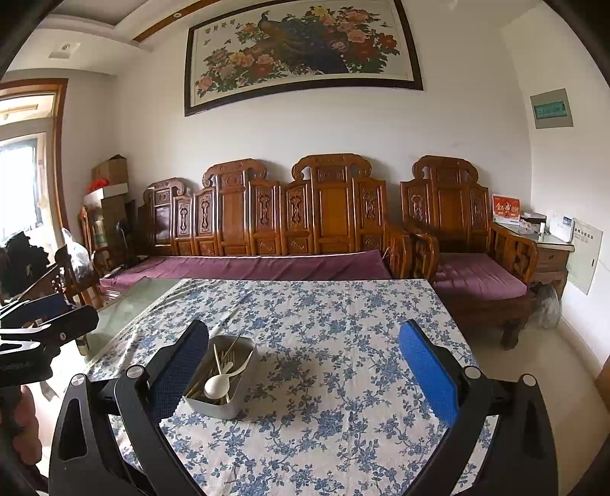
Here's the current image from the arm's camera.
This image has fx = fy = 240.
The vector from the armchair at pixel (469, 244) to the rectangular metal tin at pixel (229, 411) has a length of 1.7m.
Measured in 3D, the distance from the point at (268, 338) to the point at (325, 182) is 1.1m.
Between the armchair at pixel (469, 244) and the rectangular metal tin at pixel (229, 411), the one that lies farther from the camera is the armchair.
